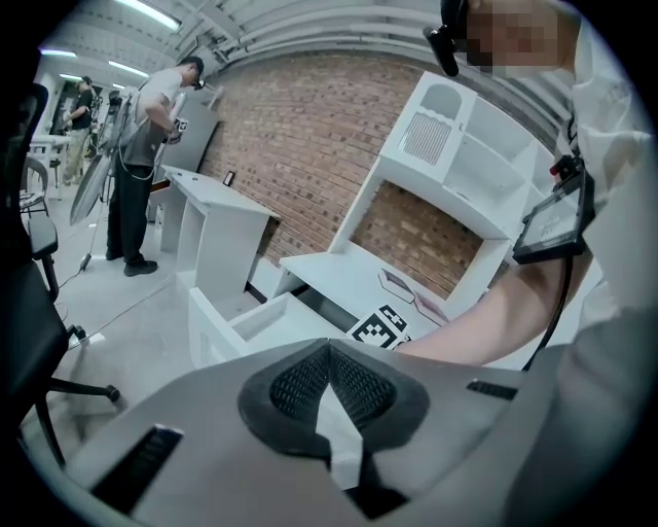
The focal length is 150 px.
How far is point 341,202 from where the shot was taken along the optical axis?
101.0cm

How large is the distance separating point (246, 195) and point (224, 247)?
2.255 ft

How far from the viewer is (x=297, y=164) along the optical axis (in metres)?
1.075

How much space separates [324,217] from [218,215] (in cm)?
66.6

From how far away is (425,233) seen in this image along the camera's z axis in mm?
853

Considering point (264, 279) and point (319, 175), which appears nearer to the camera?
point (319, 175)

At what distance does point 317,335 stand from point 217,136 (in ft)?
7.924

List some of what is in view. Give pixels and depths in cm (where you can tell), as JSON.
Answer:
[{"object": "drawer", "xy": [258, 318], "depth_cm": 39.2}, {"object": "standing person", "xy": [140, 165]}]

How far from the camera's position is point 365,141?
2.918 ft

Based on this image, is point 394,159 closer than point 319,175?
Yes

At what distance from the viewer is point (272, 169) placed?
1154 millimetres

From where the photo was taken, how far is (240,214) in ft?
2.759

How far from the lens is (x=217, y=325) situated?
6.97 inches

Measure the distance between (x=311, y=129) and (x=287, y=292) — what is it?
1262 mm

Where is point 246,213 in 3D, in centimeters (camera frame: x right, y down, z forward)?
(-50.5, -31.6, 87.7)

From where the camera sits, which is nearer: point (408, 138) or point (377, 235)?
point (408, 138)

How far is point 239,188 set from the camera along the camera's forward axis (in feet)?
4.287

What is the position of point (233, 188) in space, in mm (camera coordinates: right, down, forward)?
(-938, -758, 1332)
